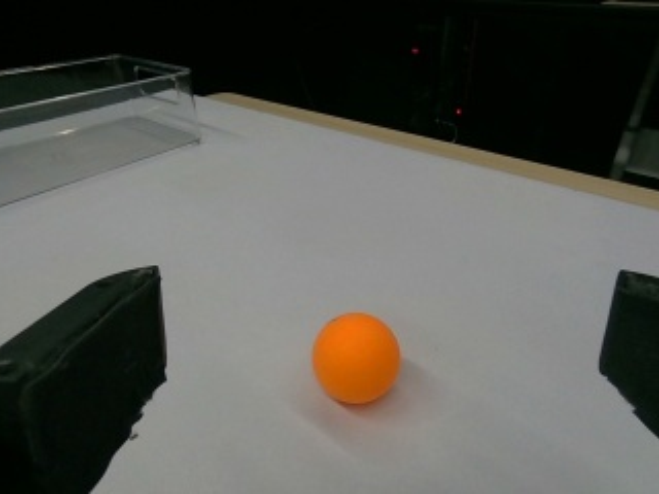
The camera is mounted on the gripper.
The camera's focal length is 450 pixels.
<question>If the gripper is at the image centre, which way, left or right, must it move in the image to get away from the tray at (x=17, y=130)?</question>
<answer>right</answer>
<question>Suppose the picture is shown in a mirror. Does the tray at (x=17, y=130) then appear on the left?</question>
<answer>no</answer>
